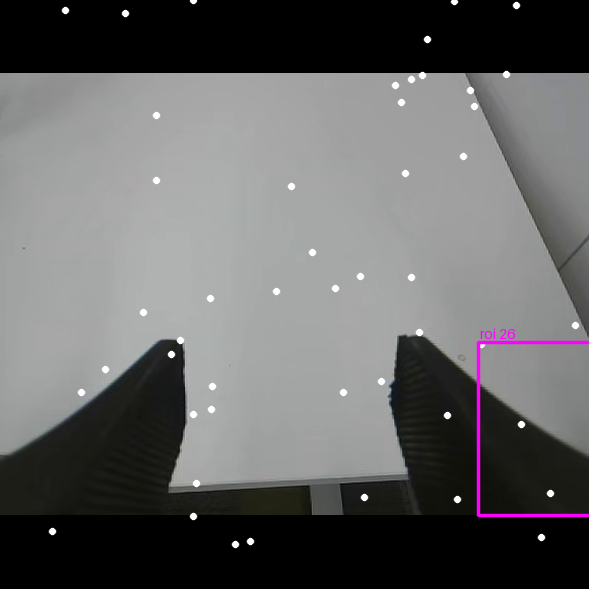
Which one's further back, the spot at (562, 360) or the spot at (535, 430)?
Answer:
spot at (562, 360)
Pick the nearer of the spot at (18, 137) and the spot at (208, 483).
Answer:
spot at (208, 483)
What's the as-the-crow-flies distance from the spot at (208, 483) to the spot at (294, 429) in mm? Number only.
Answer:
66
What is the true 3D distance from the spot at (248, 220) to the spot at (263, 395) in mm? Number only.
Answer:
166
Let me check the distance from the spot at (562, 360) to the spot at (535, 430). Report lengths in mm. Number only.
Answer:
376
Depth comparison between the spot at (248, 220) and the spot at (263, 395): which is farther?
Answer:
spot at (248, 220)
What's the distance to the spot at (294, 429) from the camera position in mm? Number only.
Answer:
354
